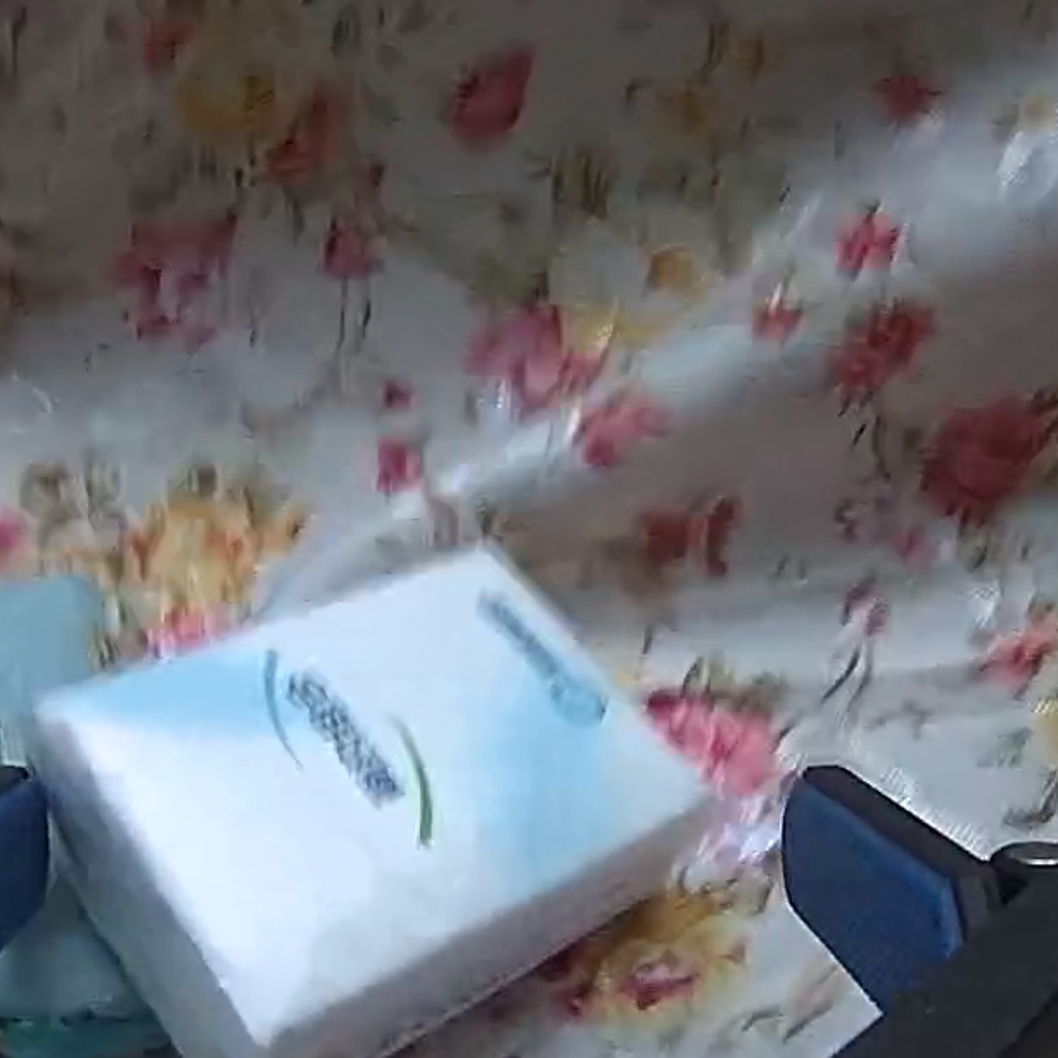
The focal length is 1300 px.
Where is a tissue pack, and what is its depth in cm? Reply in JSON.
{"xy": [350, 815], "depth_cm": 12.3}
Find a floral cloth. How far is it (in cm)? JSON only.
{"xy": [915, 4], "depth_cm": 20.4}
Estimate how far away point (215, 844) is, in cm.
11.8
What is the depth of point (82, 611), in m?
0.200
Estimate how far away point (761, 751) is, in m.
0.193
